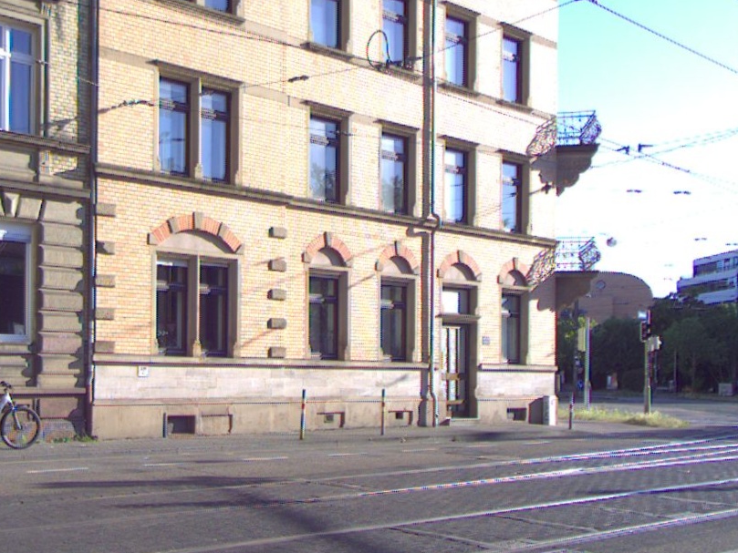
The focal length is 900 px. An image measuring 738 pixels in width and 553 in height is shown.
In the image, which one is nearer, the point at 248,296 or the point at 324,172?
the point at 248,296

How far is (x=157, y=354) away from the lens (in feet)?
57.1

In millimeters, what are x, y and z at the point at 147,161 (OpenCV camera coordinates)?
(-4324, -2178, 17342)

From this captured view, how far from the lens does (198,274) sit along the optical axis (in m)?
18.5

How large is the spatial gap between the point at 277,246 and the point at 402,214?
4.36 meters

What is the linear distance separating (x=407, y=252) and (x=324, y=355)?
3.79m

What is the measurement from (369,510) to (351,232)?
45.3ft

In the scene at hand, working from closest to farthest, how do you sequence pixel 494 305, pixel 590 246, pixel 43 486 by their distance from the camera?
1. pixel 43 486
2. pixel 494 305
3. pixel 590 246

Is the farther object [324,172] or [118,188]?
[324,172]

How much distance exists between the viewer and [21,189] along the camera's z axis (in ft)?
51.0

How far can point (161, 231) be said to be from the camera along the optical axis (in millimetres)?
17722

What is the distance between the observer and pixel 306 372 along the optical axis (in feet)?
67.0

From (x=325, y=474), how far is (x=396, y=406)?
11600 mm

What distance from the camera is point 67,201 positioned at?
16215 mm

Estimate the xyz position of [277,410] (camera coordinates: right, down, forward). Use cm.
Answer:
(-198, 279, 1939)

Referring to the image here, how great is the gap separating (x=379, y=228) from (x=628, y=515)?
14.3 metres

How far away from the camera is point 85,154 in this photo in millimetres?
16529

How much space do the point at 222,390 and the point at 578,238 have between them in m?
14.5

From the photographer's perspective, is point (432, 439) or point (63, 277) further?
point (432, 439)

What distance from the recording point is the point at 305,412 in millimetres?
20197

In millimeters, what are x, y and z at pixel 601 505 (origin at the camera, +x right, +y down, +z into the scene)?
(2232, 2165, 9189)

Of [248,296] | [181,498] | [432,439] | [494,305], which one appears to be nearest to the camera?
[181,498]

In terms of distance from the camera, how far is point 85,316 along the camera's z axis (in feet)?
53.5
